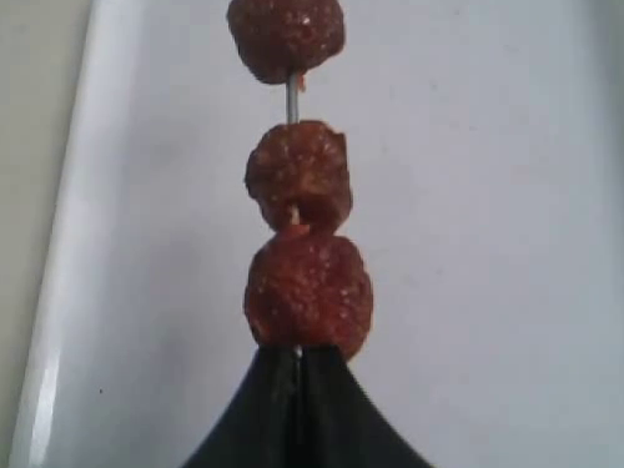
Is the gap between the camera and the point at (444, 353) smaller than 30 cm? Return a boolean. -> true
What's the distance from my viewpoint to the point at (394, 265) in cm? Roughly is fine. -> 17
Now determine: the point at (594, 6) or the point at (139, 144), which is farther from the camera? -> point at (139, 144)
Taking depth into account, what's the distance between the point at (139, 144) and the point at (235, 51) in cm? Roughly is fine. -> 5
